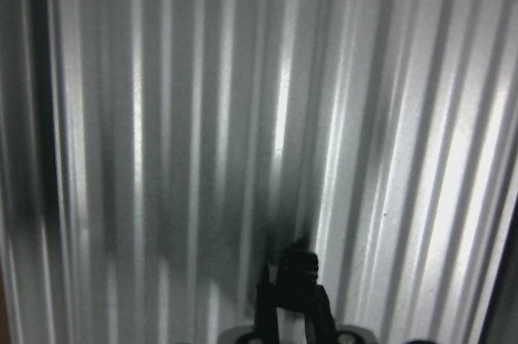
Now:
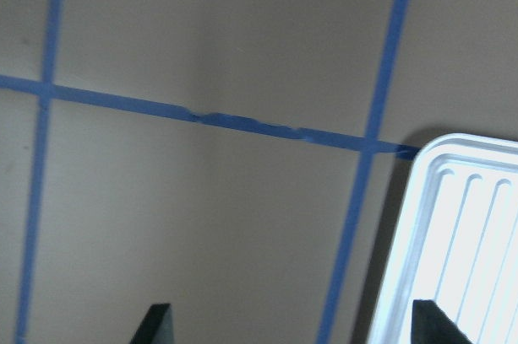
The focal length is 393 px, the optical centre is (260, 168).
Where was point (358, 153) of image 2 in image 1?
out of view
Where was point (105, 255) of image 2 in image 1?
out of view
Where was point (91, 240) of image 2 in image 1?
out of view
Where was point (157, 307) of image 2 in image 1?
on the gripper
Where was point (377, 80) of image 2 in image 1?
out of view
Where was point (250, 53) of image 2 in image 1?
out of view
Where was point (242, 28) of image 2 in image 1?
out of view
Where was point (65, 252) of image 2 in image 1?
out of view
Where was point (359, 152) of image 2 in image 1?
out of view
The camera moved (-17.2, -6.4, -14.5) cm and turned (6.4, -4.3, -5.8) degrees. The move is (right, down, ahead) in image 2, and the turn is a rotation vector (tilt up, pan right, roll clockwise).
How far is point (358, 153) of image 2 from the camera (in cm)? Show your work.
Match in image 1: out of view, so can't triangulate
Depth by eye ≈ 28.3 cm
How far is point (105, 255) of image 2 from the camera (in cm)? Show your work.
Match in image 1: out of view, so can't triangulate
Depth by eye ≈ 30.8 cm
